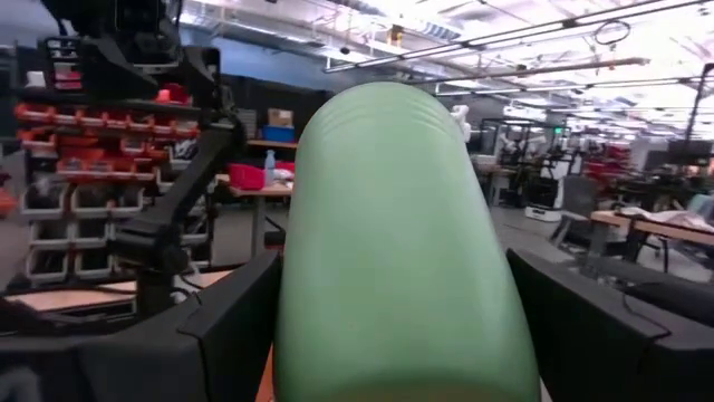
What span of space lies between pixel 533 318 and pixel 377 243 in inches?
1.88

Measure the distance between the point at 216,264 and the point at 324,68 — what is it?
362.3cm

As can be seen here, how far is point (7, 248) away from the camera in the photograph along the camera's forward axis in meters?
2.74

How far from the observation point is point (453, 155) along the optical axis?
112 millimetres

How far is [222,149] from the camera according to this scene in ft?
2.20

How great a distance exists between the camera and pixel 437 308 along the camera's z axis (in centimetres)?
7.3

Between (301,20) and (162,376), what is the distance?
5438mm

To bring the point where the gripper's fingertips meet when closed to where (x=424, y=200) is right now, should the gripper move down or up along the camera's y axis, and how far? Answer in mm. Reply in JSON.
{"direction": "up", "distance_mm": 19}

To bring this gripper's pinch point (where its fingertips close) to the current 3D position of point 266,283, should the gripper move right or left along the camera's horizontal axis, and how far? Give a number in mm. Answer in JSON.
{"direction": "left", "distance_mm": 34}

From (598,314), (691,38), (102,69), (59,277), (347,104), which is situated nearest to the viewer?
(598,314)

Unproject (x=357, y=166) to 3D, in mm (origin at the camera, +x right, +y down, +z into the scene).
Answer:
(0, -10, 101)

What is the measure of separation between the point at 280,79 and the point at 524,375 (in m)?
5.59

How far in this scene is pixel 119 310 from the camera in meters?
0.56

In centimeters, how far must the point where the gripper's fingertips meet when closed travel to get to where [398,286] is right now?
3.3

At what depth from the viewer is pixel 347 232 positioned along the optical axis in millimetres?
87

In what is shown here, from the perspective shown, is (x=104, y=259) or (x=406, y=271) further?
(x=104, y=259)

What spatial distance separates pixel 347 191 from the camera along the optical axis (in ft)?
0.32

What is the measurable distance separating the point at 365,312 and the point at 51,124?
228.0cm

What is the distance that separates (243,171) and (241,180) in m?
0.06

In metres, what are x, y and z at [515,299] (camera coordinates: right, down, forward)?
(0.038, 0.023, 0.086)

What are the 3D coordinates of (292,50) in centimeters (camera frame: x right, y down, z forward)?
(-96.2, -222.8, 524.9)

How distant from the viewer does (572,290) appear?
8.0cm

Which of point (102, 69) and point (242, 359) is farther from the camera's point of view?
point (102, 69)

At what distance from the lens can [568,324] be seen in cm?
8.1

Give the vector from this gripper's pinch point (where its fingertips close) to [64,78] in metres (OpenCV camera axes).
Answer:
(-0.296, -0.139, 0.235)

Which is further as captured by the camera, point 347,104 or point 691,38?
point 691,38

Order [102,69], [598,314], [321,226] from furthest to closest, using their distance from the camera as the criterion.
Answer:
[102,69] > [321,226] > [598,314]
